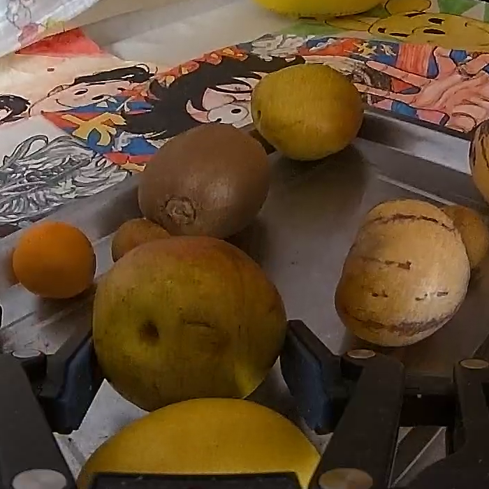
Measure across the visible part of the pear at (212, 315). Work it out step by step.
Real size ≈ 4.4 cm
Opposite edges: (92, 333), (283, 306)
Size in the image = √((283 − 92)² + (333 − 306)²) = 193 px
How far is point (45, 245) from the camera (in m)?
0.20
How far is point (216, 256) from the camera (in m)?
0.12
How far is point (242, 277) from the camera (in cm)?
11.6
